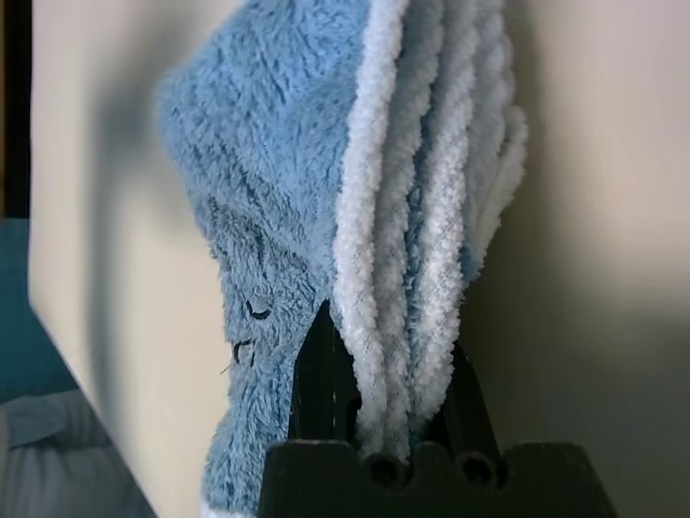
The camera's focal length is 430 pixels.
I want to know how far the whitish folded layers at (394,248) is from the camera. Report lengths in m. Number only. 0.075
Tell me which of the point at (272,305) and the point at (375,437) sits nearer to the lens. point at (375,437)
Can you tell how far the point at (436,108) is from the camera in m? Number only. 0.079
